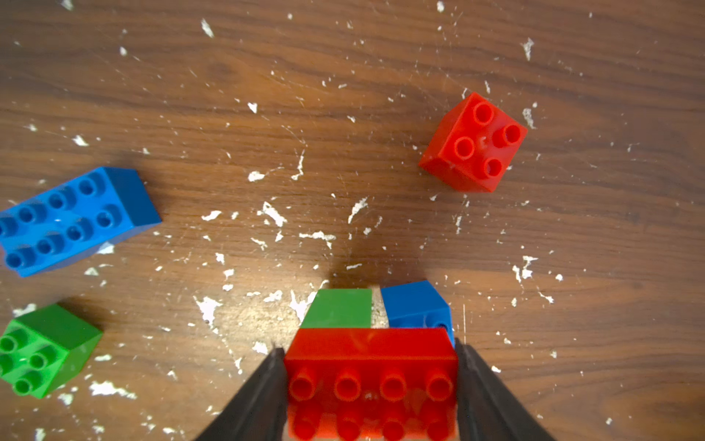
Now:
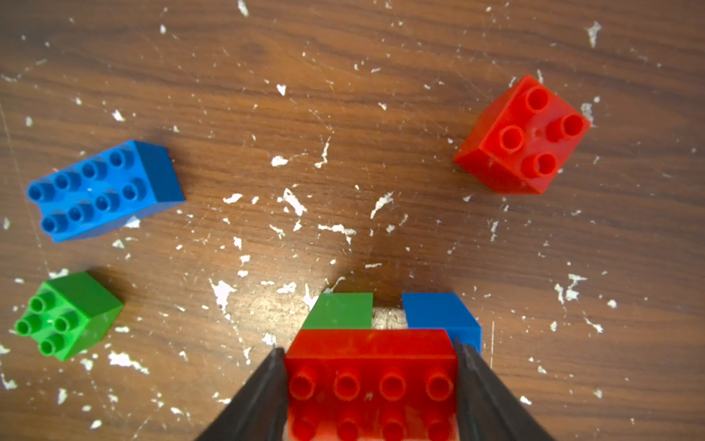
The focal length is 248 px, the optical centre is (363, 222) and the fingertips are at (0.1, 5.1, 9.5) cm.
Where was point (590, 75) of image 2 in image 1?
[528, 84]
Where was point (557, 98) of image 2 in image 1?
[499, 111]
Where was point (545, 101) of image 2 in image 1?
[489, 115]
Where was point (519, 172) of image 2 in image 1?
[472, 175]
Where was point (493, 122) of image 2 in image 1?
[449, 134]
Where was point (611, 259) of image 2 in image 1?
[555, 239]
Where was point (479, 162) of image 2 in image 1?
[440, 167]
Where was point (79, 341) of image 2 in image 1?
[58, 376]
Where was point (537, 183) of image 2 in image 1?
[488, 183]
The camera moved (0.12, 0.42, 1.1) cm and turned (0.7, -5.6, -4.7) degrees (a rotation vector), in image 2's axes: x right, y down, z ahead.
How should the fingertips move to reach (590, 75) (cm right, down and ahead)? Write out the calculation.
In image 1: (528, 84)
Lens distortion: small, but non-square pixels can throw off triangulation
Estimated depth ~ 12.8 cm
Right of the camera ~ 11.7 cm
Down from the camera ~ -7.1 cm
Offset = (right, down, depth) - fingertips = (11.7, -7.1, 12.8) - (0.1, 5.1, 9.5) = (11.6, -12.2, 3.3) cm
Would the fingertips close on that exact spot? no
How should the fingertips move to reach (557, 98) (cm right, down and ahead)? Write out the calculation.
In image 1: (499, 111)
Lens distortion: small
With the camera's turn undone = (499, 111) rotated by (-0.7, 5.6, 4.7) degrees = (541, 121)
Parallax in y = 121 - 98 = 23 px
Pixels from centre = 121 - 222 = -101 px
Depth = (focal length * move down - pixels from centre * move ahead) / parallax = (248 * 0.42 - (-101) * 1.1) / 23 = (104.16 - (-111.1)) / 23 = 215.26 / 23 = 9.4 cm
Right of the camera ~ 7.3 cm
Down from the camera ~ -4.4 cm
Offset = (right, down, depth) - fingertips = (7.3, -4.4, 9.4) - (0.1, 5.1, 9.5) = (7.2, -9.5, -0.1) cm
Would the fingertips close on that exact spot? no
